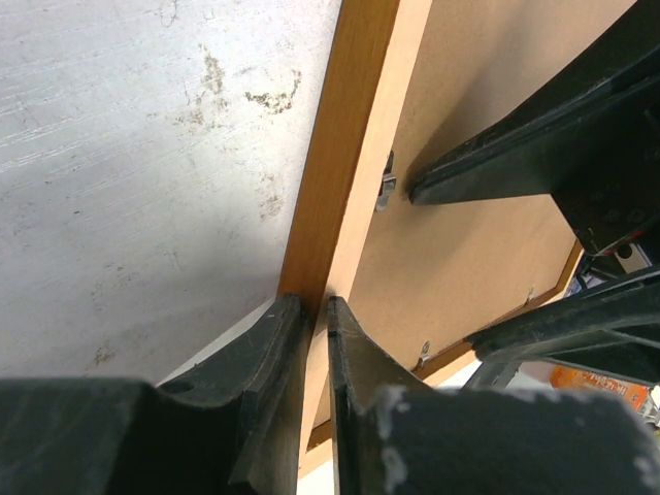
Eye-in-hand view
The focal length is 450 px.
Tell me how much more distant point [474, 323] is than point [539, 180]. Use m. Just the number.
Answer: 0.126
Is point [144, 242] less than 0.064 meters away from where the picture was taken? True or false?
Answer: False.
How far does the camera sit from the tabletop near [81, 155]? Use m. Just the number.
Answer: 0.092
Compute the depth of point [407, 149] in camera coordinates. Use m. Just the number.
Answer: 0.161
